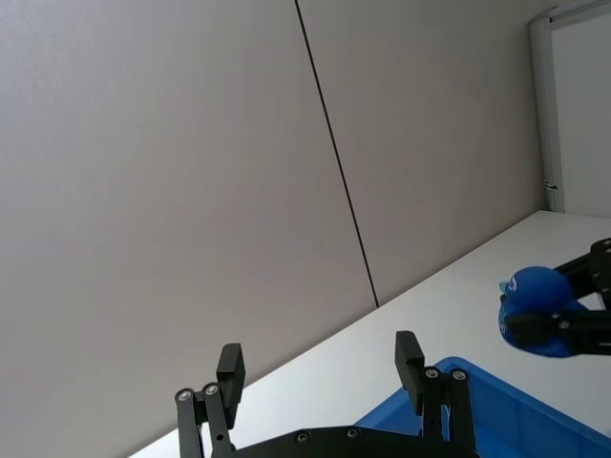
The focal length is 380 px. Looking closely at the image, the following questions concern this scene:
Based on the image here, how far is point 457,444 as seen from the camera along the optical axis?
123 millimetres

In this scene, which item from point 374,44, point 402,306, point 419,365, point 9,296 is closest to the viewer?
point 419,365

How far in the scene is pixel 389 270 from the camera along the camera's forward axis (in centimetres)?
61.3

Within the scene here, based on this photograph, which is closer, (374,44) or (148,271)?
(148,271)

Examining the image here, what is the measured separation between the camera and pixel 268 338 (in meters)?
0.528

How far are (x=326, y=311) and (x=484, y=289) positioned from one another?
0.241 m

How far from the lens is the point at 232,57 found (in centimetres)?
45.4

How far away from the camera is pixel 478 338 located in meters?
0.475

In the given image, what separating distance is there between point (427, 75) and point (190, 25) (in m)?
0.364

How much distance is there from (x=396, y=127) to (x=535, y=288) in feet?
1.364

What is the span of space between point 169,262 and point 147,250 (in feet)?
0.097

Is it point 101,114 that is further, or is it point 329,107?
point 329,107

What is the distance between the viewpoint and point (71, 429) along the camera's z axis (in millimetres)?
424

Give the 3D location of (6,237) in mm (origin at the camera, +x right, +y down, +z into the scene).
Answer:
(-302, 14, 374)

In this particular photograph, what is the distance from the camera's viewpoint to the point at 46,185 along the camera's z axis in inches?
15.11

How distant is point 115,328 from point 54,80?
27.4 centimetres

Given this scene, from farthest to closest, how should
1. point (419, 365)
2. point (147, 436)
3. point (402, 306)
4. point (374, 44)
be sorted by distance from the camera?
point (402, 306) > point (374, 44) > point (147, 436) > point (419, 365)

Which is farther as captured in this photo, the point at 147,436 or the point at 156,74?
the point at 147,436

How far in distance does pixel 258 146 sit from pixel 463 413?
0.403 m

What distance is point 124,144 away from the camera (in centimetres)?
41.3

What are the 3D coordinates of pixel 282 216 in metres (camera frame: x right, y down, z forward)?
(-0.034, -0.010, 0.513)

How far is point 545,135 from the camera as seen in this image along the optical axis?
705 mm

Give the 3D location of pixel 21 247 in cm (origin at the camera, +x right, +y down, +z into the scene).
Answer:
(-29.2, 2.5, 38.1)
